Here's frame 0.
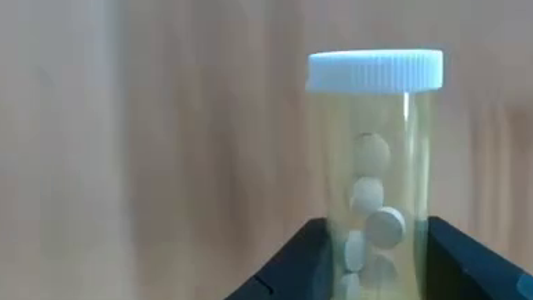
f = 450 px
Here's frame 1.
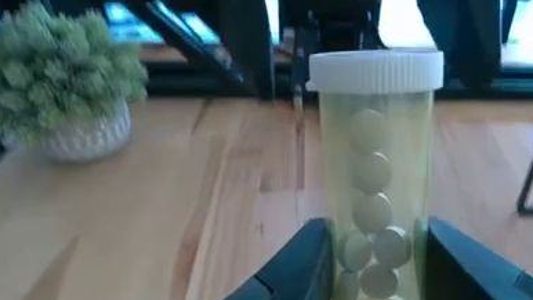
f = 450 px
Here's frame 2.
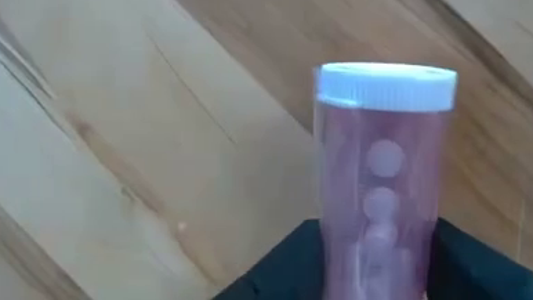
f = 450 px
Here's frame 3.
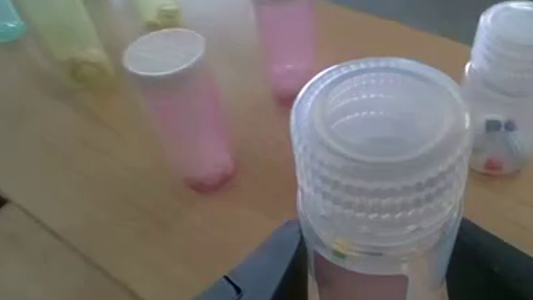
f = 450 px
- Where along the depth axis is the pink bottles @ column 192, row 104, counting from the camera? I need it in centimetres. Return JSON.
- {"answer_cm": 15.7}
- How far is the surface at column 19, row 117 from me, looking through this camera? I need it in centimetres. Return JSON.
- {"answer_cm": 24.3}
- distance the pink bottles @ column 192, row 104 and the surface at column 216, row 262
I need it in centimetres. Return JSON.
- {"answer_cm": 5.7}
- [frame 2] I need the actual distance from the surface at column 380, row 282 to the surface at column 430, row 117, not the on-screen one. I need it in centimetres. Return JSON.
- {"answer_cm": 3.5}
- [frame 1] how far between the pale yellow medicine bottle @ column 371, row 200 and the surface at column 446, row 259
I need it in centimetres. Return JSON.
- {"answer_cm": 2.3}
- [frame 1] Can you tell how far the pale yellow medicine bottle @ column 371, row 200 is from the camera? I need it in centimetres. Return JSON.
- {"answer_cm": 9.7}
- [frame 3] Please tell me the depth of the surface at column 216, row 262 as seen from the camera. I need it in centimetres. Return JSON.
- {"answer_cm": 16.7}
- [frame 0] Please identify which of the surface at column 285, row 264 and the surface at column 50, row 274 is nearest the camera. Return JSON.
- {"answer": "surface at column 285, row 264"}
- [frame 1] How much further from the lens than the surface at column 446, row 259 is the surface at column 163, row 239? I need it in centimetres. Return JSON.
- {"answer_cm": 32.3}
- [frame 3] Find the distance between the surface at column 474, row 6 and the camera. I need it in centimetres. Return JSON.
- {"answer_cm": 195.9}
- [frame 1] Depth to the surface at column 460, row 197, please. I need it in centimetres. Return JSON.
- {"answer_cm": 41.7}
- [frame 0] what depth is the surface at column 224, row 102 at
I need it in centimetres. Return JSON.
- {"answer_cm": 13.8}
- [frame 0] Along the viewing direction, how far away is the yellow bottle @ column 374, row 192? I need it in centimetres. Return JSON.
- {"answer_cm": 8.8}
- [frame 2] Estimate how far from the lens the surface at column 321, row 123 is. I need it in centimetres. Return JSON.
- {"answer_cm": 9.1}
